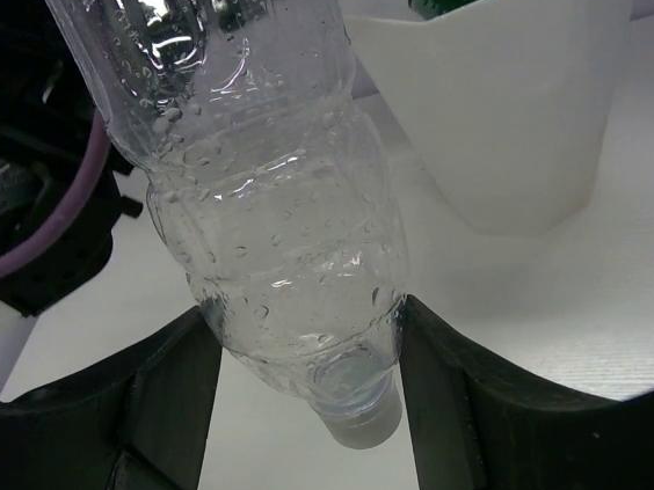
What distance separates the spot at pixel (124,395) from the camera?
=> about 0.075 meters
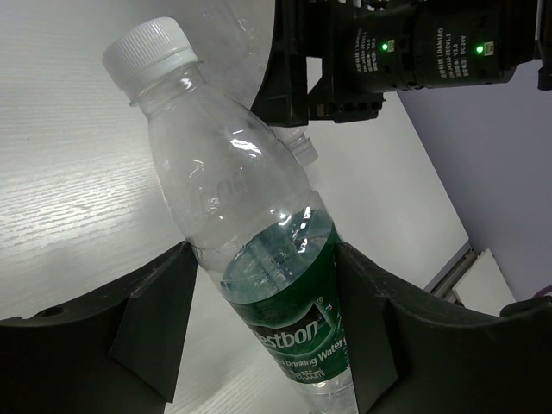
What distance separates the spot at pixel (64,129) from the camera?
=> about 0.243 meters
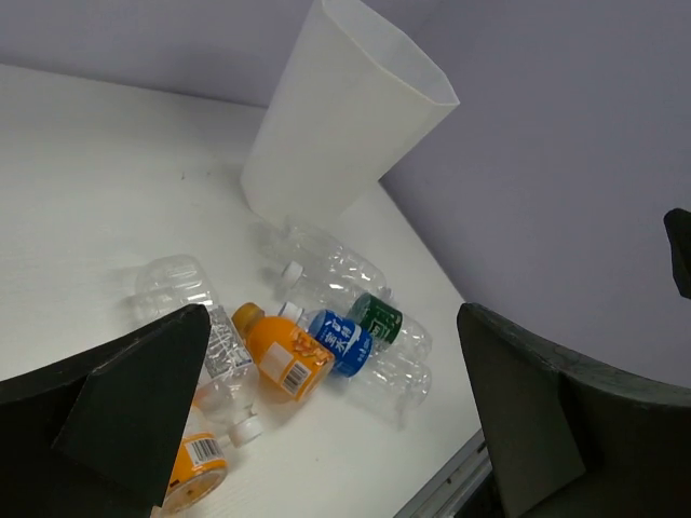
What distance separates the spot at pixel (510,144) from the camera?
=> about 0.780 meters
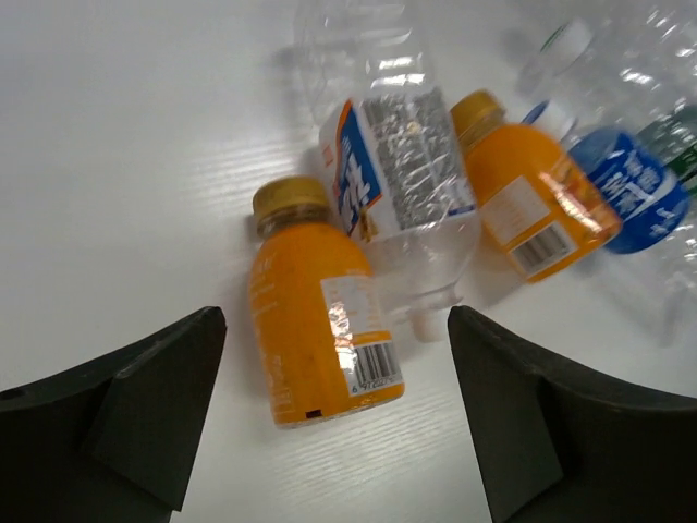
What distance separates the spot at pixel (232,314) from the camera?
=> about 0.231 meters
